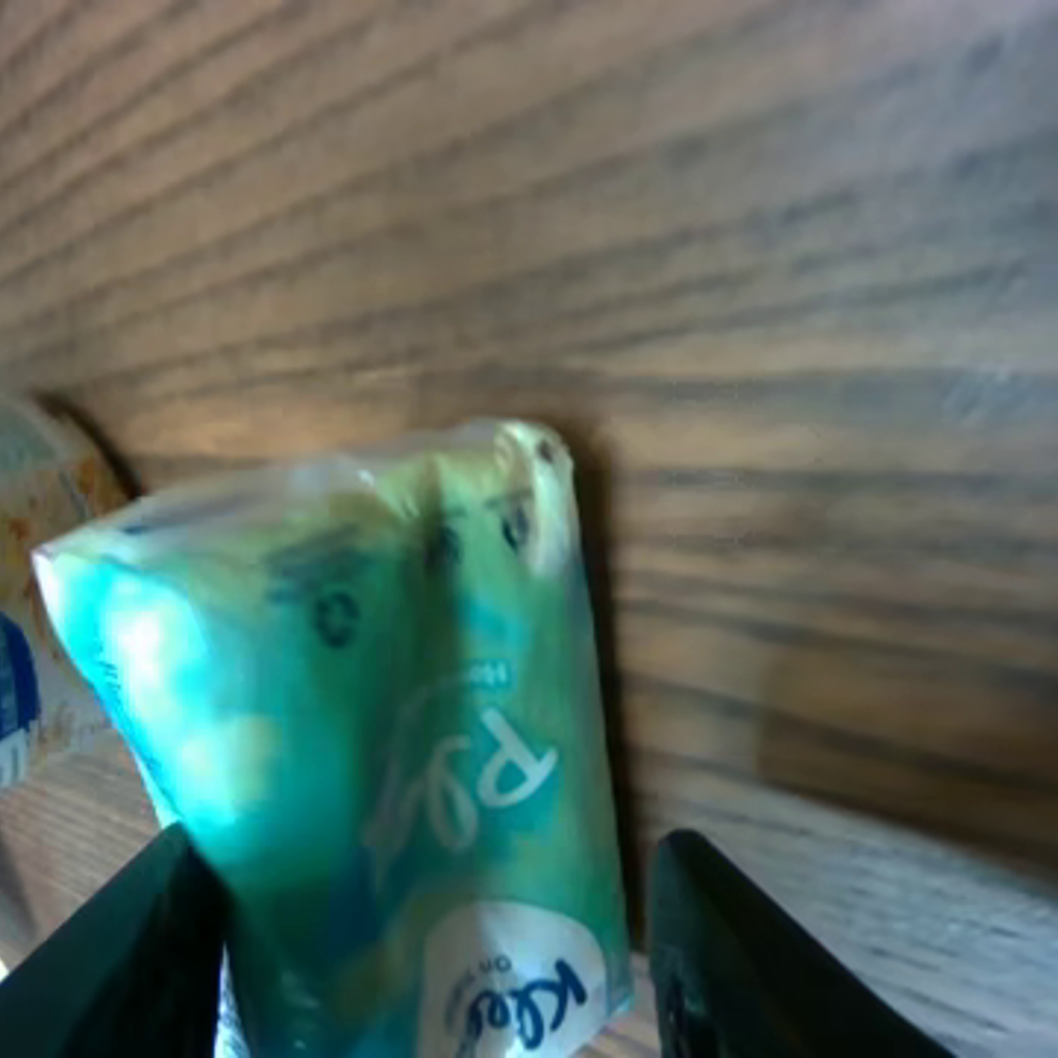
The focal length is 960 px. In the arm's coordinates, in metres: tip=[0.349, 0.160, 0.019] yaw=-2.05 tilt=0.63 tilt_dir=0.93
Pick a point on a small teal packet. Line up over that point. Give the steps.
Small teal packet: pixel (324, 618)
Going straight down, the gripper lands at: (460, 874)
Offset right in the image: about -0.009 m
Offset up in the image: about 0.029 m
Image right, in the arm's axes = (cos(yaw), sin(yaw)) = (cos(-2.05), sin(-2.05)) = (-0.461, -0.887)
Image up, in the arm's axes = (-sin(yaw), cos(yaw)) = (0.887, -0.461)
Move = offset right * image right + offset up * image up = -0.009 * (-0.461, -0.887) + 0.029 * (0.887, -0.461) = (0.030, -0.005) m
Target = tip + move = (0.349, 0.160) + (0.030, -0.005) = (0.379, 0.155) m
Length of the move = sqrt(0.030^2 + (-0.005)^2) = 0.030 m
Lined up before moving (within 0.02 m)? 0.030 >= 0.02, so no
